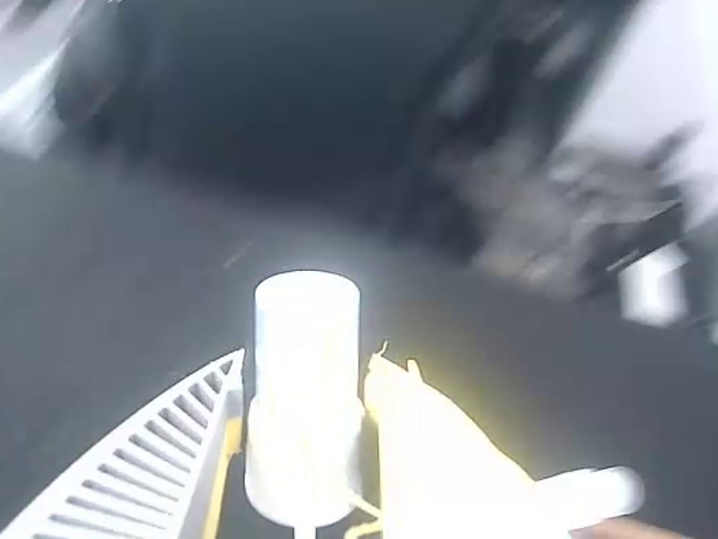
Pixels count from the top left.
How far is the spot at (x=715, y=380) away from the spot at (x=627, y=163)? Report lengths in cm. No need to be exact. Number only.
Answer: 115
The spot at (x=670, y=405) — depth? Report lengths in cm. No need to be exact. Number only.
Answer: 48
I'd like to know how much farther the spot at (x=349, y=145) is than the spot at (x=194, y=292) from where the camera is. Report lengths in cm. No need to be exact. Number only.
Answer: 28
